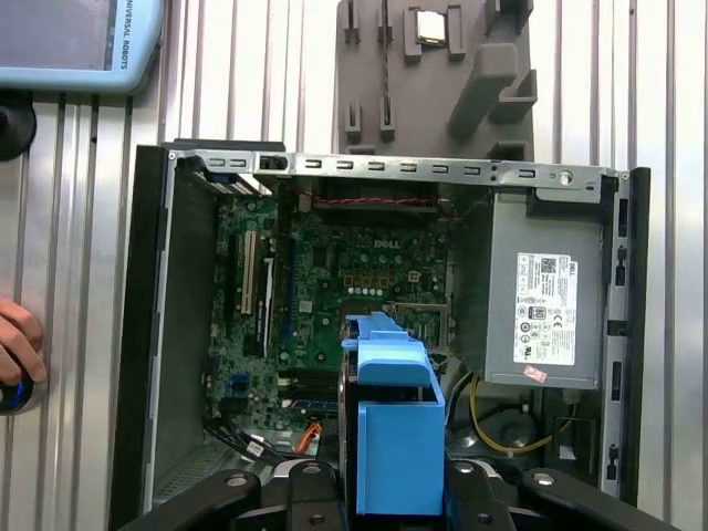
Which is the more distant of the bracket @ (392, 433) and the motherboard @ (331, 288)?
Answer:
The motherboard, it's more distant.
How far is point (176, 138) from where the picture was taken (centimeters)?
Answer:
Maybe 37.7cm.
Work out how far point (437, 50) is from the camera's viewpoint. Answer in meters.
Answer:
Around 0.474m.
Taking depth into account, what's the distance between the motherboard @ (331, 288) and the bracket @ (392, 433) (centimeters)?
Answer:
Straight line: 35.3cm.
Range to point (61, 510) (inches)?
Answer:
Approximately 19.1in.
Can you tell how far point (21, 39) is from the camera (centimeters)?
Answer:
Estimated at 47.8cm.
